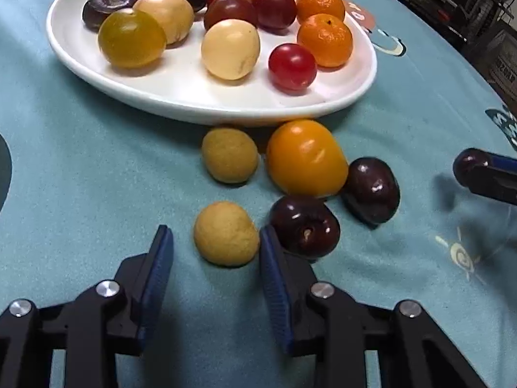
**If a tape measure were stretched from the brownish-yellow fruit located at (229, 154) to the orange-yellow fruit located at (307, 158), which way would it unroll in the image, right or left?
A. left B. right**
B.

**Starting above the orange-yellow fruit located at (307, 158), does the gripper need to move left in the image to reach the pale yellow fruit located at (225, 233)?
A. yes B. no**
A.

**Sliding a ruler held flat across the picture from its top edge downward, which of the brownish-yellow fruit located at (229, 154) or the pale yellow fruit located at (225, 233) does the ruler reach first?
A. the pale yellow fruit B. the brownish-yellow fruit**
B.

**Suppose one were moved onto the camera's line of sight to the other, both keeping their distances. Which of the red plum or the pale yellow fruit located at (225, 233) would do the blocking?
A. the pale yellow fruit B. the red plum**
A.

